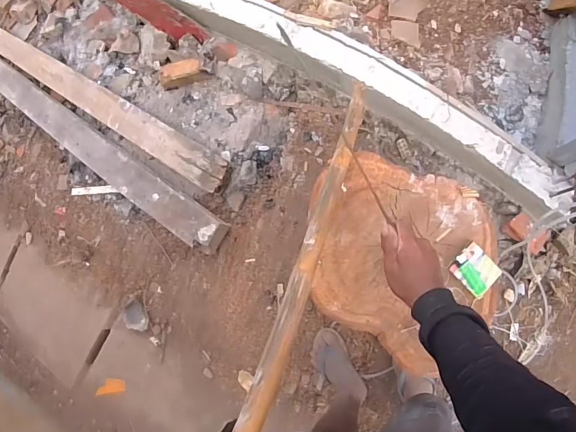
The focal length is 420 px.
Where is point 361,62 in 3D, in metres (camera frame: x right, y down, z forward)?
(0.209, -0.422, 1.093)

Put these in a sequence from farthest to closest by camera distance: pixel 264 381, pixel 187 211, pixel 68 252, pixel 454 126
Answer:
pixel 68 252 → pixel 187 211 → pixel 454 126 → pixel 264 381

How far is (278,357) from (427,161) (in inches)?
40.19

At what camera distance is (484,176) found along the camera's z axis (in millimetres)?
1186

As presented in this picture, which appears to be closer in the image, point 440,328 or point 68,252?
point 440,328

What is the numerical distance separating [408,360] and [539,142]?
859 millimetres

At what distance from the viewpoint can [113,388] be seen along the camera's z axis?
57.35 inches

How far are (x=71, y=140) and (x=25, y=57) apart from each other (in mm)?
606

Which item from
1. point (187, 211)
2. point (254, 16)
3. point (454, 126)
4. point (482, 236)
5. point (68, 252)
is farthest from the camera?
point (68, 252)

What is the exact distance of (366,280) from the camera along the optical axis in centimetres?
75.5

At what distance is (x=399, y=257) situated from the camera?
0.552 meters

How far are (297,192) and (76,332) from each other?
107.4 centimetres

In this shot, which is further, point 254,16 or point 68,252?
point 68,252

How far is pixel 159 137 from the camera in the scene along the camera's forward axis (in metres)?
1.341

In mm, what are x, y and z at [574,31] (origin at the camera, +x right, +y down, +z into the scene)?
(953, -603, 1038)

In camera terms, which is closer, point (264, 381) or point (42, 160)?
point (264, 381)

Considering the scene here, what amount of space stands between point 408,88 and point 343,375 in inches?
33.90

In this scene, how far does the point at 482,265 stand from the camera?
69.0 centimetres

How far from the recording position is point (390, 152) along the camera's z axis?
1.292 metres

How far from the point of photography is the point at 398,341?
2.428 ft

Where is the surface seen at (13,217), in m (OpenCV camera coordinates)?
(-1.231, -0.002, 1.596)

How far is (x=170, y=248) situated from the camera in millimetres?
1410

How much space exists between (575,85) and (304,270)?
1.022 metres
